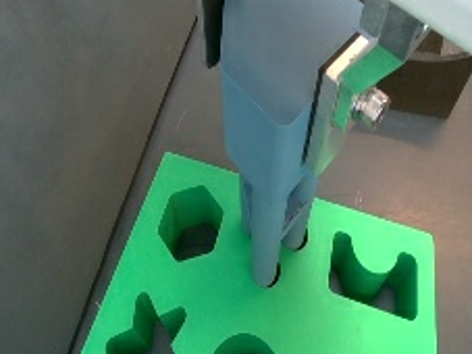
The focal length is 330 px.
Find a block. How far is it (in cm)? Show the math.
Location: (346, 330)
Edges: (109, 290), (433, 290)
Size in the image = 433 − 109 = 324 px
Real size ≈ 23.6 cm
Distance from the camera = focal length × real size / size in the image = 330 × 23.6 / 324 = 24.0 cm
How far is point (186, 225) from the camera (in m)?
0.309
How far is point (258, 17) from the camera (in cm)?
15.1
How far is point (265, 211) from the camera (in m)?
0.182
